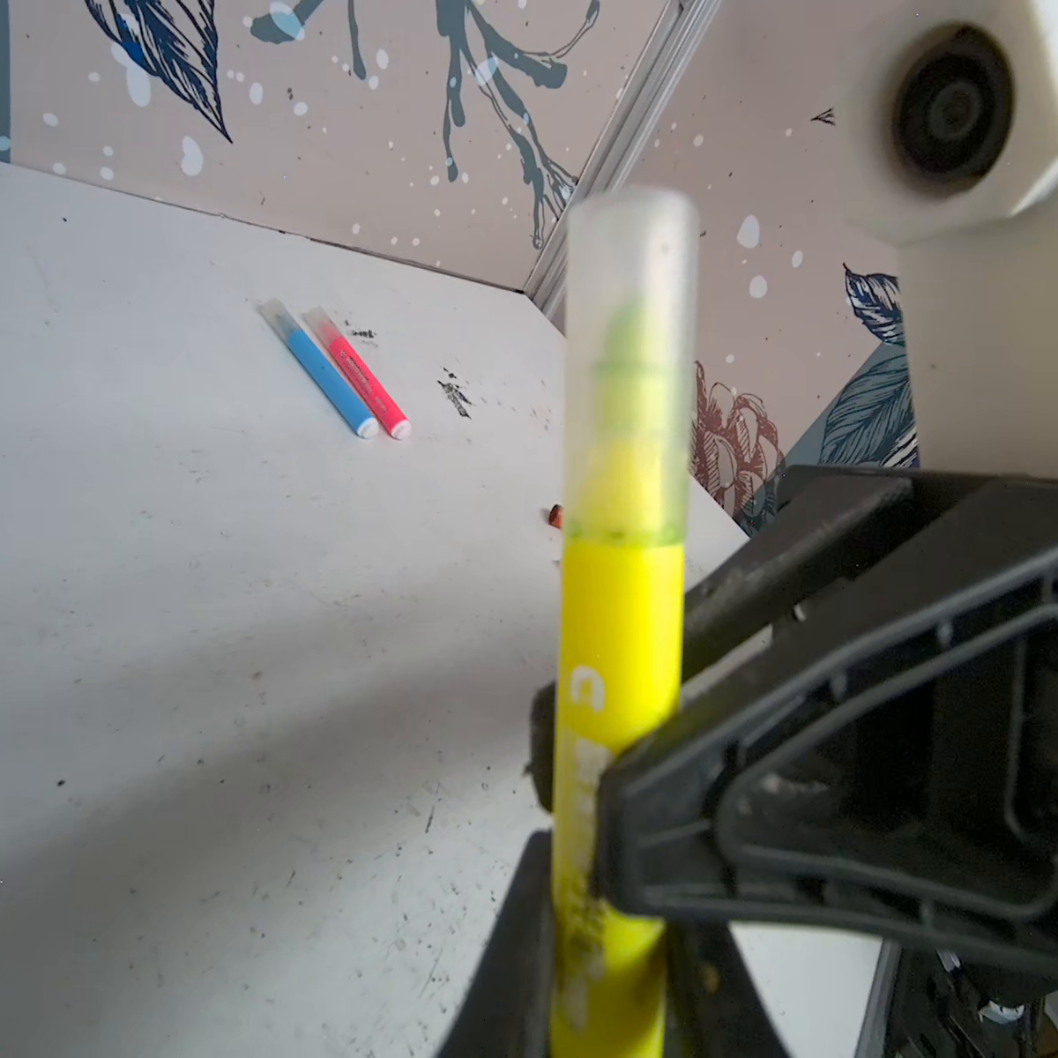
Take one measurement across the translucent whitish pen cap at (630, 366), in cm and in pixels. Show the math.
Real span ≈ 1.5 cm
Opposite edges: (566, 366), (693, 367)
Apparent span = √((693 - 566)² + (367 - 366)²) = 127 px
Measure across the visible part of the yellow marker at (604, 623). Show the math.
Real span ≈ 1.5 cm
Opposite edges: (561, 622), (681, 625)
Apparent span = √((681 - 561)² + (625 - 622)²) = 120 px
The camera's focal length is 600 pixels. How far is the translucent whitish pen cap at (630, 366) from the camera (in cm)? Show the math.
Depth = focal length × real span / apparent span = 600 × 1.5 / 127 = 7.1 cm
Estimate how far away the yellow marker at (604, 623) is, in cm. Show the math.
Depth = focal length × real span / apparent span = 600 × 1.5 / 120 = 7.5 cm
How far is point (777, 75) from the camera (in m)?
0.665
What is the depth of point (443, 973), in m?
0.224
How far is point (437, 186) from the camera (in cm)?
68.1
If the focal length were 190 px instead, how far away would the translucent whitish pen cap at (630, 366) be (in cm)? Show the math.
Depth = focal length × real span / apparent span = 190 × 1.5 / 127 = 2.2 cm
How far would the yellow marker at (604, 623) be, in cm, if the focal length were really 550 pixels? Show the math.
Depth = focal length × real span / apparent span = 550 × 1.5 / 120 = 6.9 cm
